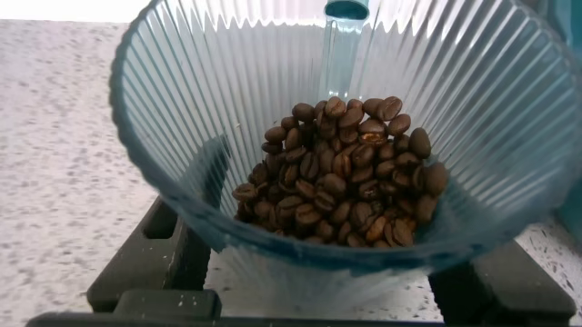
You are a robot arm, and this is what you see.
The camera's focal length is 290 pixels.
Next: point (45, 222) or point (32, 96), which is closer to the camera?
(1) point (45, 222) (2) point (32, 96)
1
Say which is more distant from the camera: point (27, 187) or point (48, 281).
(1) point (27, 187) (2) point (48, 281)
1
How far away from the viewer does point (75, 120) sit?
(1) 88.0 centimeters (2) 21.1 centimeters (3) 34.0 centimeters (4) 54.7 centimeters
2
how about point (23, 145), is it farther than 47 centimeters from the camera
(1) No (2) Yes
1
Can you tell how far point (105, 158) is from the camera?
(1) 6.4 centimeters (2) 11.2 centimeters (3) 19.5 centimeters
3
